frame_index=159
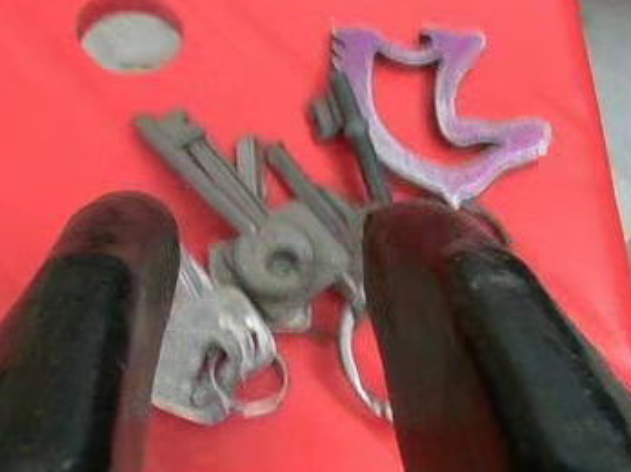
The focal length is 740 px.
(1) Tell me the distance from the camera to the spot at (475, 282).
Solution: 7.2 centimeters
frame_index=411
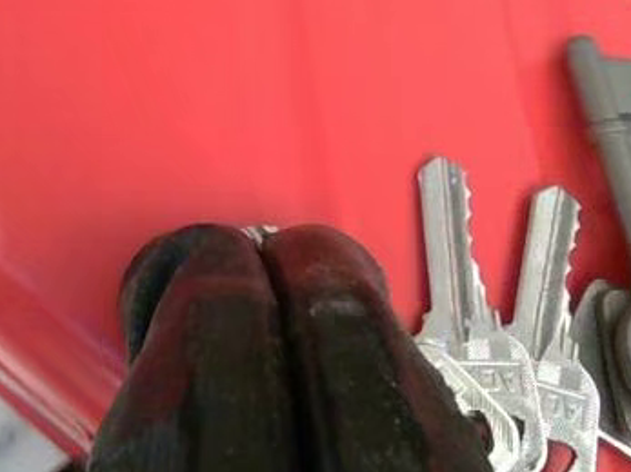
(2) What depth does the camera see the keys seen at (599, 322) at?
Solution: 12.7 centimeters
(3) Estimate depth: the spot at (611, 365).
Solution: 12.4 centimeters
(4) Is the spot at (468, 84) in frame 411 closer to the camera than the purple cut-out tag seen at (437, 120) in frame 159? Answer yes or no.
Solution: Yes
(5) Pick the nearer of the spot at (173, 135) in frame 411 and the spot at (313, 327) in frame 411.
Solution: The spot at (313, 327) in frame 411
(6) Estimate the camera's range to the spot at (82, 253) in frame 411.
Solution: 9.8 centimeters
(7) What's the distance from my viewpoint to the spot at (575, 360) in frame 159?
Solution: 6.5 centimeters
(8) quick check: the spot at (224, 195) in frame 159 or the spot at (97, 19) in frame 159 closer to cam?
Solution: The spot at (224, 195) in frame 159
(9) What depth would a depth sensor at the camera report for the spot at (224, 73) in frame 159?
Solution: 18.8 centimeters
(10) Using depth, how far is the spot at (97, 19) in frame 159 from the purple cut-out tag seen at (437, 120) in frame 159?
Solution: 10.1 centimeters
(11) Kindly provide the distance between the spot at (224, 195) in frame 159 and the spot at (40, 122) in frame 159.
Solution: 5.3 centimeters
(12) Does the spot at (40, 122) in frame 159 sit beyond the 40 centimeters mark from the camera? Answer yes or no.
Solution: No
